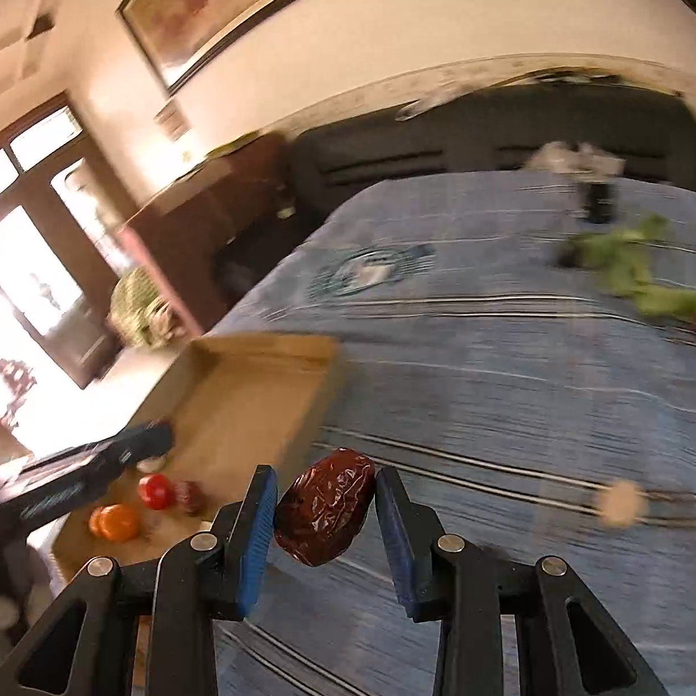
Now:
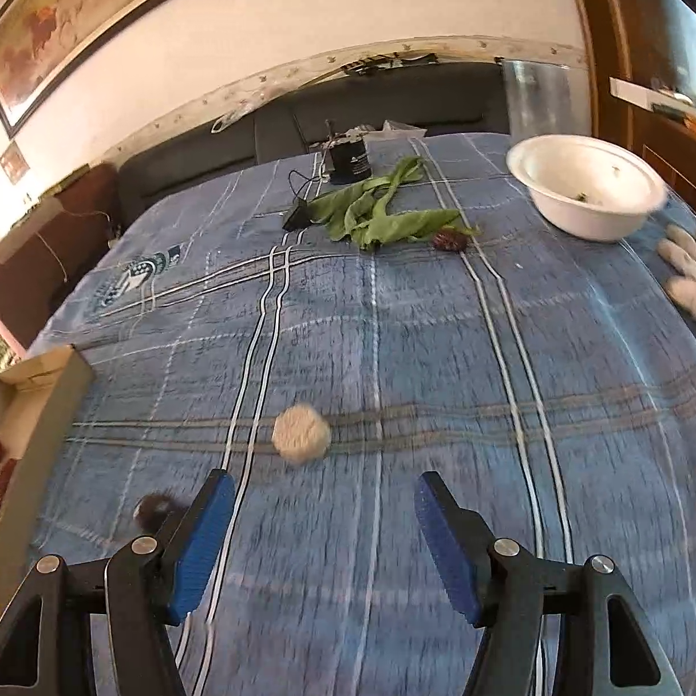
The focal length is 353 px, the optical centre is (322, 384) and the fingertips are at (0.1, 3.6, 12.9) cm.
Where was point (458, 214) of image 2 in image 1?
out of view
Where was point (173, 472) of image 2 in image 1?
[494, 518]
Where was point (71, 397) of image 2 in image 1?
[329, 396]
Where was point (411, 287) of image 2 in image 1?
[688, 373]
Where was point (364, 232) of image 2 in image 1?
[642, 298]
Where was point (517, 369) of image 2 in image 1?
out of view
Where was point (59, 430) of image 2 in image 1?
[311, 432]
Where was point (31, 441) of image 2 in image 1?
[294, 440]
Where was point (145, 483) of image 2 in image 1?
[460, 523]
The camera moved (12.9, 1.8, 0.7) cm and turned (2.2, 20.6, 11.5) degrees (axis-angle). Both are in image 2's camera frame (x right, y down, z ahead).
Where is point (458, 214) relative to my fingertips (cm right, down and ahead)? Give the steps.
Match in image 1: out of view, so can't triangulate
Estimated depth ≈ 25.6 cm
Right of the camera ≈ 11.4 cm
Down from the camera ≈ -14.3 cm
From the fingertips = (right, down, depth) - fingertips = (11.4, -14.3, 25.6) - (0.1, 3.6, 12.9) = (11.3, -17.9, 12.7) cm
Between the fingers? no
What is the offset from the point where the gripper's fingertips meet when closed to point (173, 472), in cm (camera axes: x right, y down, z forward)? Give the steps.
Match in image 1: (494, 518)
Lens distortion: too large to triangulate
Estimated depth ≈ 18.8 cm
Right of the camera ≈ -8.7 cm
Down from the camera ≈ 5.1 cm
From the fingertips = (right, down, depth) - fingertips = (-8.7, 5.1, 18.8) - (0.1, 3.6, 12.9) = (-8.8, 1.5, 5.9) cm
Between the fingers? no
